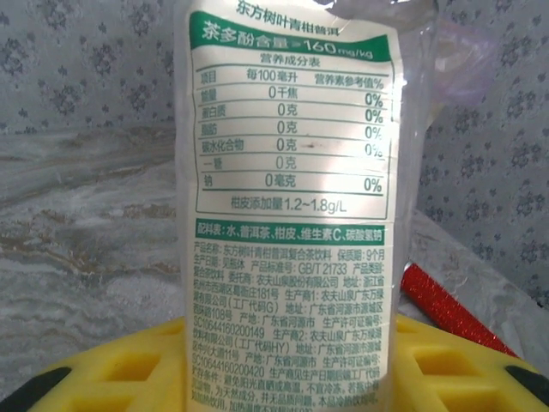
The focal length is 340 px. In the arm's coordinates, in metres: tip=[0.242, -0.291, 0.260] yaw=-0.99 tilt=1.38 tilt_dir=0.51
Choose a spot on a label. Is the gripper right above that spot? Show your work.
Label: at (292, 215)
Where the gripper would land: (283, 333)
Gap right in the image ≈ -0.013 m, ignoring height (the point only appears right of the landing spot because of the viewpoint)
Gap up in the image ≈ -0.006 m, ignoring height (the point only appears above the landing spot because of the viewpoint)
Image right, in the arm's axes = (cos(yaw), sin(yaw)) = (cos(-0.99), sin(-0.99)) = (0.549, -0.836)
Image up, in the arm's axes = (-sin(yaw), cos(yaw)) = (0.836, 0.549)
Move = gap right × image right + gap up × image up = -0.013 × (0.549, -0.836) + (-0.006) × (0.836, 0.549) = (-0.012, 0.008) m
Target = tip + move = (0.242, -0.291) + (-0.012, 0.008) = (0.230, -0.283) m
Length of the move = √((-0.012)² + 0.008²) = 0.014 m
Lined up (within 0.02 m)? 0.014 < 0.02, so yes
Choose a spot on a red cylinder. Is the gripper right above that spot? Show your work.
Red cylinder: at (450, 309)
Where the gripper would land: (283, 333)
Gap right in the image ≈ 0.284 m
Gap up in the image ≈ 0.202 m
Image right, in the arm's axes = (cos(yaw), sin(yaw)) = (cos(-0.99), sin(-0.99)) = (0.549, -0.836)
Image up, in the arm's axes = (-sin(yaw), cos(yaw)) = (0.836, 0.549)
Move = gap right × image right + gap up × image up = 0.284 × (0.549, -0.836) + 0.202 × (0.836, 0.549) = (0.325, -0.127) m
Target = tip + move = (0.242, -0.291) + (0.325, -0.127) = (0.567, -0.418) m
Length of the move = √(0.325² + (-0.127)²) = 0.349 m
Lined up (within 0.02 m)? 0.349 ≥ 0.02, so no
